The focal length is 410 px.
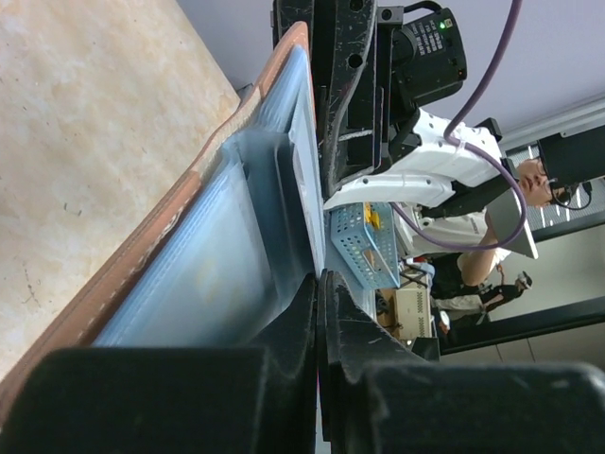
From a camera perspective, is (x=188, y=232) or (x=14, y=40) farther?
(x=14, y=40)

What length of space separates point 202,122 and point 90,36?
6.79 inches

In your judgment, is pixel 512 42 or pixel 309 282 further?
pixel 512 42

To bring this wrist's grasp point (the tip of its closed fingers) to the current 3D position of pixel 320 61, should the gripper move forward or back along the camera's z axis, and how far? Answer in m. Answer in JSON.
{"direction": "forward", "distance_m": 0.073}

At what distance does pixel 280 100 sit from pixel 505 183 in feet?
1.551

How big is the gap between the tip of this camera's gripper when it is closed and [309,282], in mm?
17

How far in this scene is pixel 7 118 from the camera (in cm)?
31.8

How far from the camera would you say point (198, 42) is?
631mm

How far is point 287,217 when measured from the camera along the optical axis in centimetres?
12.3

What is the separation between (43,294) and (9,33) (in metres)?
0.217

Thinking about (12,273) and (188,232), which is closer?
(188,232)

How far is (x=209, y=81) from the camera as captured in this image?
62.1 centimetres

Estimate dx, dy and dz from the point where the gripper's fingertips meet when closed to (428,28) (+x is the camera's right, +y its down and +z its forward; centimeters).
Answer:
(8.4, -16.5, 14.4)

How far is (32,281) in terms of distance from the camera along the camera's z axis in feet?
0.976

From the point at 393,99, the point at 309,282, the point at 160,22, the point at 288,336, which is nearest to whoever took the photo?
the point at 288,336

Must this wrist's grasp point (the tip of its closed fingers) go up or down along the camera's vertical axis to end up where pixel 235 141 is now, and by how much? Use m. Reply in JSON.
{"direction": "up", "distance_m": 0.043}

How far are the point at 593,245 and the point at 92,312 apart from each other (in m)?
5.009

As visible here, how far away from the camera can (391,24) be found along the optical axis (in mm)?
238

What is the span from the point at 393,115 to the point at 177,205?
294 millimetres

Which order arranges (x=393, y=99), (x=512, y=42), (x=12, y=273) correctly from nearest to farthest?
1. (x=12, y=273)
2. (x=393, y=99)
3. (x=512, y=42)

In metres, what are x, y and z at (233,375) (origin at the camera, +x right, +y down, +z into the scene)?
(-0.006, 0.012, 0.034)

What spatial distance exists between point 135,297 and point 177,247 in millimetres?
14

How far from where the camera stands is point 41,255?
1.014ft

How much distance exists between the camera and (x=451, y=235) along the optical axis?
152.7 centimetres

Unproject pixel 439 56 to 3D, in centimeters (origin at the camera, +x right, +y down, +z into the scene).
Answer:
(10.0, -12.5, 29.3)

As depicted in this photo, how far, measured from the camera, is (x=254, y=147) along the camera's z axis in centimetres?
11.3

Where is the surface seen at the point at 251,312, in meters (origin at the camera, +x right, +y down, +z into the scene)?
(-0.015, 0.025, 0.122)
